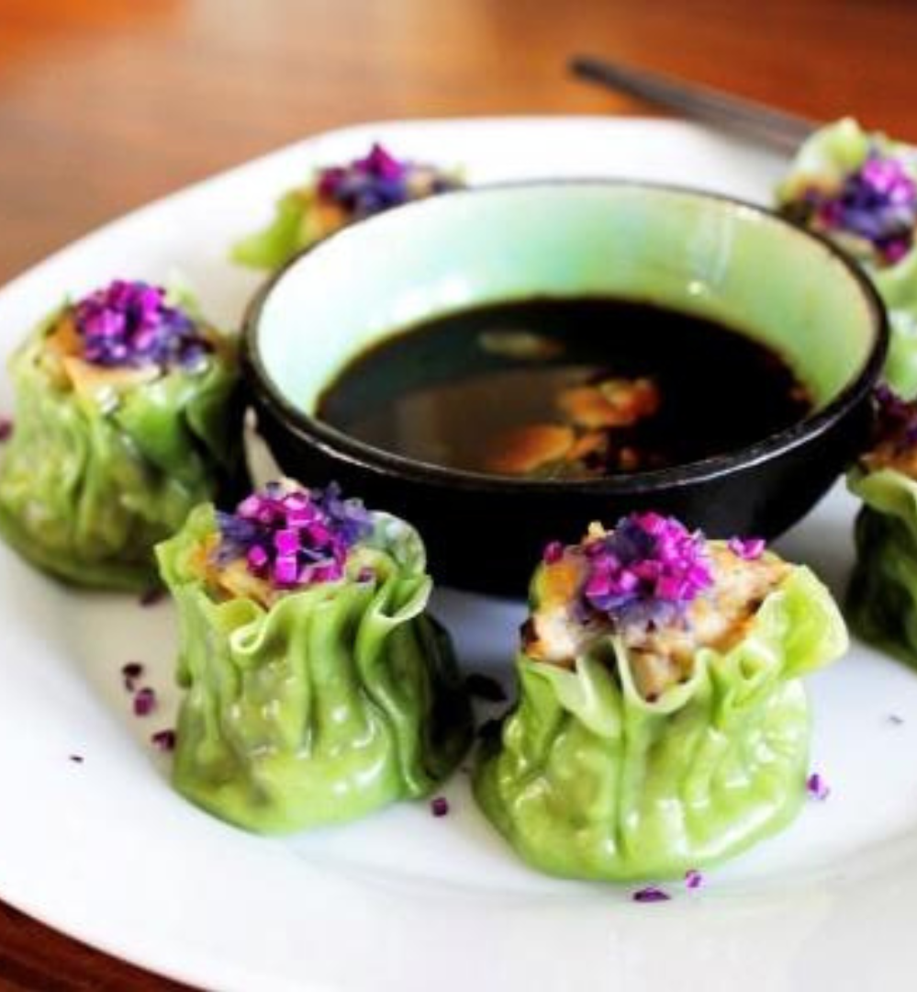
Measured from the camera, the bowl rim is 37.5 cm away.
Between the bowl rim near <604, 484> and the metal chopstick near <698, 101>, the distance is 19.0 cm.
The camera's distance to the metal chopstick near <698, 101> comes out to 54.7 cm.
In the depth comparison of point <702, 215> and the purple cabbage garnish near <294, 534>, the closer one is the purple cabbage garnish near <294, 534>.
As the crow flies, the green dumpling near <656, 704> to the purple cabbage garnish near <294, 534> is 5.4 cm.
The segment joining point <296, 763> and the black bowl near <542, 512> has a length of 4.9 cm.
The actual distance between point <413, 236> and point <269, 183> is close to 7.5 cm.
